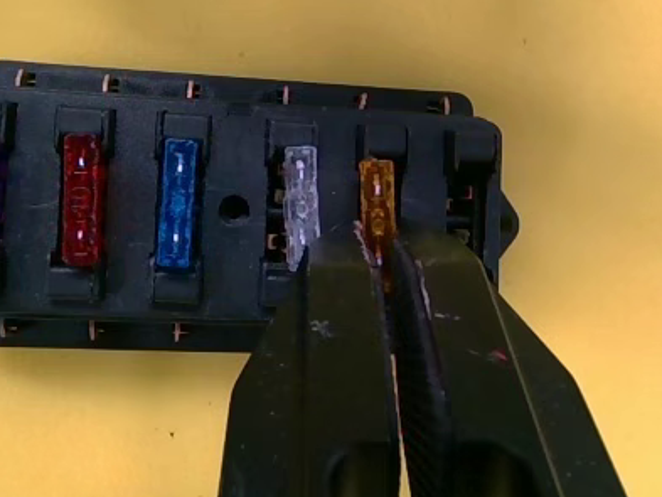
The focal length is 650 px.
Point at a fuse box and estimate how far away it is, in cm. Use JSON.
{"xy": [105, 209], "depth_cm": 10.2}
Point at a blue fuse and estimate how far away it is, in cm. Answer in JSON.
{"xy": [179, 152], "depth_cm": 10.1}
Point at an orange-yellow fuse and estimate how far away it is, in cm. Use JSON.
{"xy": [378, 172], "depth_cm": 10.3}
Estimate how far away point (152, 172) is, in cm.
10.4
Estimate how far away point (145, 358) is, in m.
0.125
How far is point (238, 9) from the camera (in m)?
0.134
